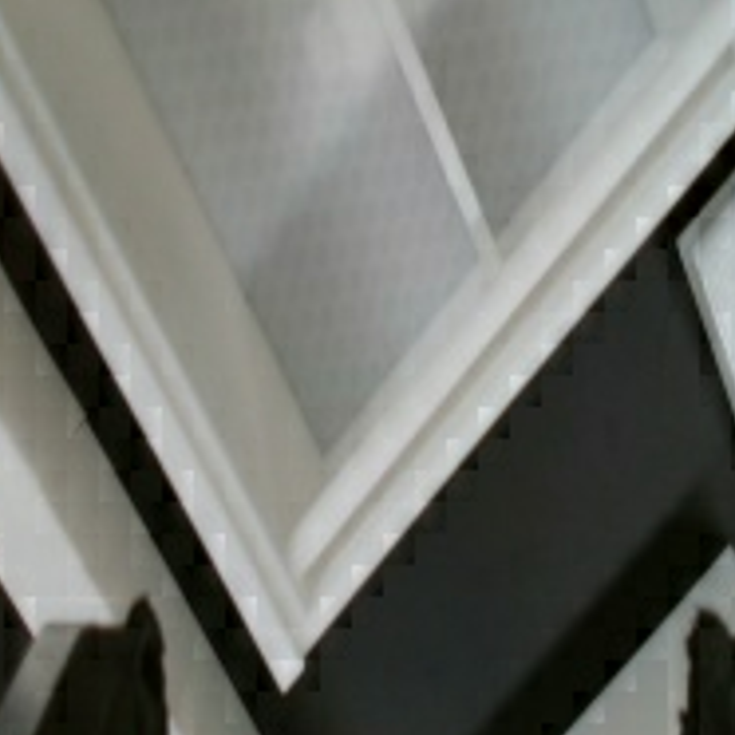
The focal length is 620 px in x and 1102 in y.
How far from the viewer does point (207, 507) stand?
141 millimetres

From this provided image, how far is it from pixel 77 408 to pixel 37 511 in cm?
2.7

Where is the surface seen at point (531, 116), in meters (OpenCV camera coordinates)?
(0.049, -0.042, 0.183)

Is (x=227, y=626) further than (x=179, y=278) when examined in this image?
Yes

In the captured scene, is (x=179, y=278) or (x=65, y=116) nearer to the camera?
(x=65, y=116)

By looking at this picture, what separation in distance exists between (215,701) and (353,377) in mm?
75

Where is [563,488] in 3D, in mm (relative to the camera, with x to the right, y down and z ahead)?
(65, 22, 205)

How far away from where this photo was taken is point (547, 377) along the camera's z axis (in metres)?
0.198

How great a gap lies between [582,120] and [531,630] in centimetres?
9.8

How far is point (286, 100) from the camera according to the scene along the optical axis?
0.599ft

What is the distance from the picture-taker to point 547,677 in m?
0.218

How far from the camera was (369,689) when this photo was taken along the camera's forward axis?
218 mm

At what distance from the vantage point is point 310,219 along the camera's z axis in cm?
18.9

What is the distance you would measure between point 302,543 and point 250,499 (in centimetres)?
1.4

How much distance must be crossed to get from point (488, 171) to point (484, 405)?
0.197 feet

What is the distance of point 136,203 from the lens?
0.151m

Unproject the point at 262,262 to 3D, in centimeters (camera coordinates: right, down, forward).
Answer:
(-3.2, -1.8, 19.1)

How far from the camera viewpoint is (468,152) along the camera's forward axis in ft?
0.606

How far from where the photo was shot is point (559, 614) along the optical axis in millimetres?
214

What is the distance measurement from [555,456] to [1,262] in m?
0.175

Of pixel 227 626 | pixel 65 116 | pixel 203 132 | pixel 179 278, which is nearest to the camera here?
pixel 65 116

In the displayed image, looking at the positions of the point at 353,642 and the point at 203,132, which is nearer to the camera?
the point at 203,132

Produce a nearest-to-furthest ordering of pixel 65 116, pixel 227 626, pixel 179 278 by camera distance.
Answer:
pixel 65 116 → pixel 179 278 → pixel 227 626
